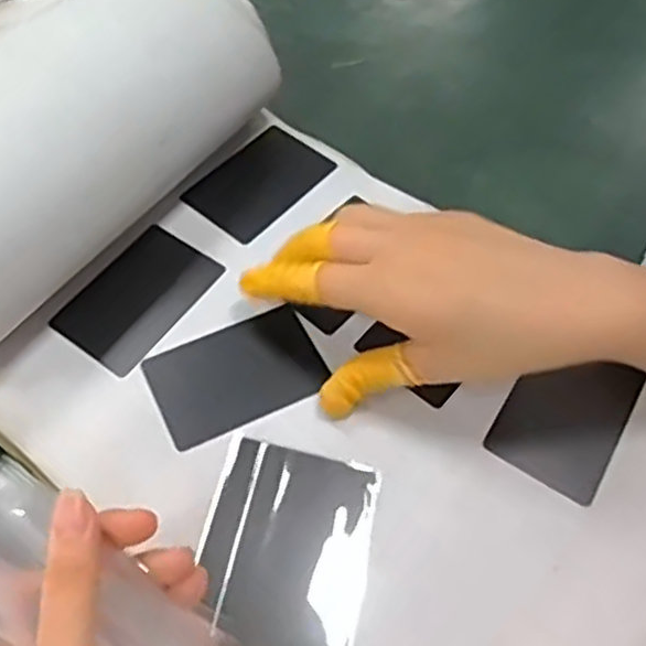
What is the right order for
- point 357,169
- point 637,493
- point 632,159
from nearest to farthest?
point 637,493, point 357,169, point 632,159

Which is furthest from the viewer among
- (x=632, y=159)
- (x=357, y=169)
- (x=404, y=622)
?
(x=632, y=159)

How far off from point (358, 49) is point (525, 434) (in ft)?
1.12

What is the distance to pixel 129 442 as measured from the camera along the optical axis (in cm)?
36.9

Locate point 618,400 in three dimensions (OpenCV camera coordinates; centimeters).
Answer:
(13.9, 3.6, 38.2)

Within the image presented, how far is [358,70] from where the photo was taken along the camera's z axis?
0.57 metres

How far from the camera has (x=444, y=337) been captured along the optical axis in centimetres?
34.8

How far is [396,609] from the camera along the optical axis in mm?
340

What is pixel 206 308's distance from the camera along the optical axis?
0.41 meters

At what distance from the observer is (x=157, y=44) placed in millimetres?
414

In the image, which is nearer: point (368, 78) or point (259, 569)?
point (259, 569)

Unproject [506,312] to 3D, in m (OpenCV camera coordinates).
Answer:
(0.078, -0.005, 0.340)

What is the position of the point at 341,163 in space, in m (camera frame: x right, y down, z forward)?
(0.010, -0.098, 0.474)

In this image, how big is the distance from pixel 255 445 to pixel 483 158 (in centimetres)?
28.1

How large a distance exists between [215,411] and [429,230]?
0.14m

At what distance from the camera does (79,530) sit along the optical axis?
26.9 cm

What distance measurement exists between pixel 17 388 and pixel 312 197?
0.647ft

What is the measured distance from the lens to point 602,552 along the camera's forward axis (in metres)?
0.36

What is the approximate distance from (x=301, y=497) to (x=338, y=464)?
0.91 inches

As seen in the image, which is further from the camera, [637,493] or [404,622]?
[637,493]

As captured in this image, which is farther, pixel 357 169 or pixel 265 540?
pixel 357 169

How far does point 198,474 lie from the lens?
0.36 metres

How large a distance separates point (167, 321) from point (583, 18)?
1.416 feet
